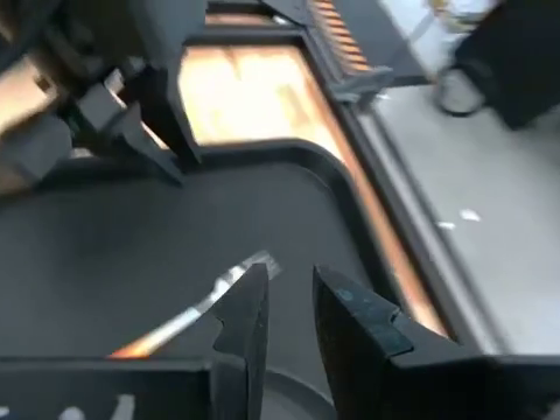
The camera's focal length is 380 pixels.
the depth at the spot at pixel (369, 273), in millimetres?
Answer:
383 mm.
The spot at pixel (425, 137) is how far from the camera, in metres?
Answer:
1.839 m.
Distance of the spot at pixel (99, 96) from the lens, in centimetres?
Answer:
20.5 cm.
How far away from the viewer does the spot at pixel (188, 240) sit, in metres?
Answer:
0.328 m.
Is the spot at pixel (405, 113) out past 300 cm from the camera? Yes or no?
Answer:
No.
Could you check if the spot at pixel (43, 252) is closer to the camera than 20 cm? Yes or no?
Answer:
No.
